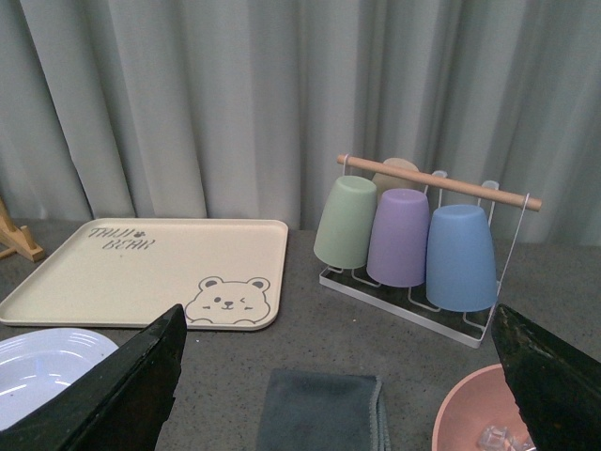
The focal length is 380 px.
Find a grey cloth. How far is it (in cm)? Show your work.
Location: (314, 411)
Endpoints: (263, 410), (384, 410)
Span in pixels = 384 - 263 = 121 px
Physical span ≈ 11.9 cm
Distance from the camera = focal length · physical span / span in pixels = 380 · 11.9 / 121 = 37.4 cm
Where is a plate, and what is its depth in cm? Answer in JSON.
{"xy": [42, 362], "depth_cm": 42.0}
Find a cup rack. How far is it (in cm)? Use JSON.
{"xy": [406, 303], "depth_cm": 49.8}
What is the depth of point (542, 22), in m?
0.533
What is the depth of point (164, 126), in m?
0.609
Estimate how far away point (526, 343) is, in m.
0.085
